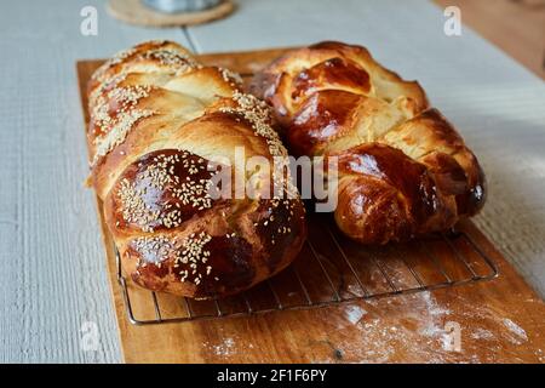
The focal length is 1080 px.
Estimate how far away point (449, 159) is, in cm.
81.7
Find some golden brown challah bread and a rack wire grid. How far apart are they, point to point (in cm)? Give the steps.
Golden brown challah bread: at (181, 170), depth ≈ 74.8 cm
Rack wire grid: at (328, 277), depth ≈ 79.3 cm
Gap in the image plane ≈ 13.0 cm
Depth gap = 79.3 - 74.8 = 4.5 cm
Total distance = √(gap in the image plane² + depth gap²) = √(13.0² + 4.5²) = 13.8 cm
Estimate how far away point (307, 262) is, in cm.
81.3
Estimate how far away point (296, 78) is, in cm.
90.3
